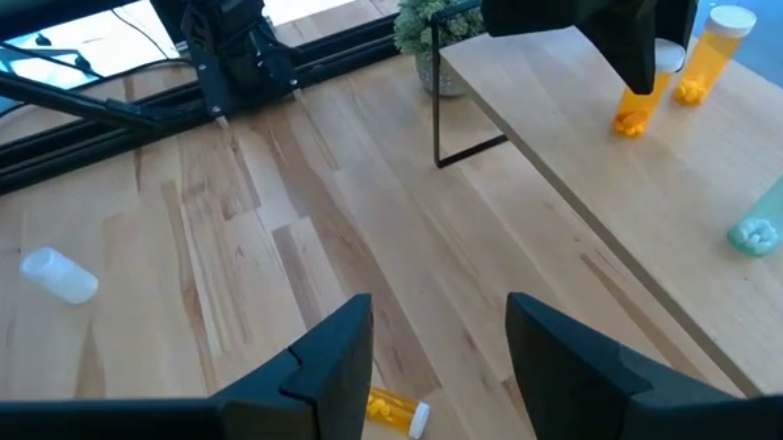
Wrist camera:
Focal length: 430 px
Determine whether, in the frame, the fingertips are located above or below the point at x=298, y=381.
In the frame, the fingertips are above the point at x=298, y=381.
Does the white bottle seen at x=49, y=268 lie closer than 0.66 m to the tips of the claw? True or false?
True
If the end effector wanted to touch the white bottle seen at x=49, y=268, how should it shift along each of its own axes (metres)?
Using the gripper's own axes, the move from the fingertips to the white bottle seen at x=49, y=268 is 0.338 m left, 0.108 m down and 0.253 m forward.
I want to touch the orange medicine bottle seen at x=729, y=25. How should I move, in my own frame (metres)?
The three-part move needed to put the fingertips on the orange medicine bottle seen at x=729, y=25 is 0.192 m right, 0.087 m up and 0.198 m forward.
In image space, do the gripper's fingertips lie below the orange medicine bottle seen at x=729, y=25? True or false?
True.
